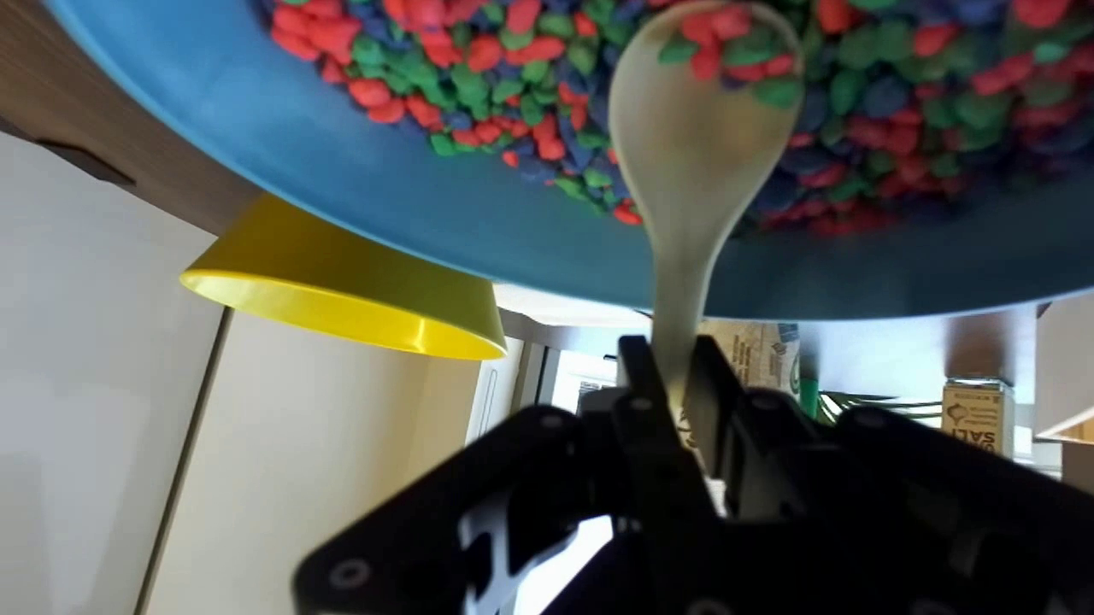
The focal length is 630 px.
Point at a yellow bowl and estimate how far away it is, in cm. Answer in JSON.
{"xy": [291, 270], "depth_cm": 27.4}
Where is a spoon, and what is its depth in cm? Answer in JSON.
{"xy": [701, 137], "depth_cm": 13.8}
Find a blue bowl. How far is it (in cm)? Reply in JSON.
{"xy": [188, 52], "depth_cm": 11.2}
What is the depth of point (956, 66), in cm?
9.7
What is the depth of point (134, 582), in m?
1.496
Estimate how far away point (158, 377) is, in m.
1.570
